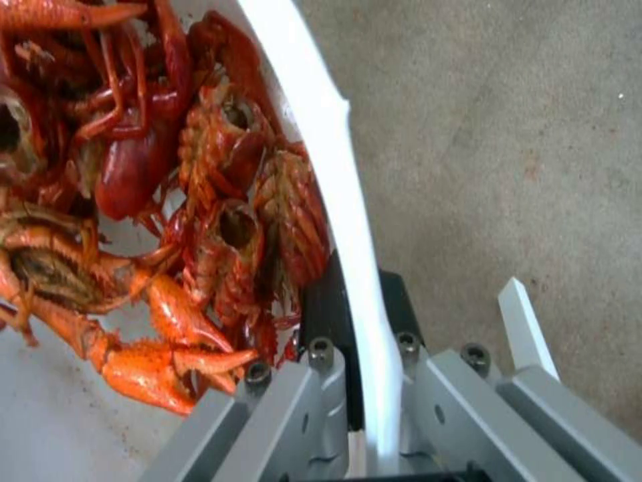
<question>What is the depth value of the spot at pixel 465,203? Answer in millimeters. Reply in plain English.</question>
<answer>The spot at pixel 465,203 appears at a camera distance of 680mm.</answer>
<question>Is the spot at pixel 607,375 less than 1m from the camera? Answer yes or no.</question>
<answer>Yes</answer>
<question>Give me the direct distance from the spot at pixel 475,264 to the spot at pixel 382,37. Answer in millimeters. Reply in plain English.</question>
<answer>A straight line from the spot at pixel 475,264 to the spot at pixel 382,37 would be 403mm long.</answer>
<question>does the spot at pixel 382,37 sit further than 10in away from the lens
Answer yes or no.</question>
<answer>Yes</answer>
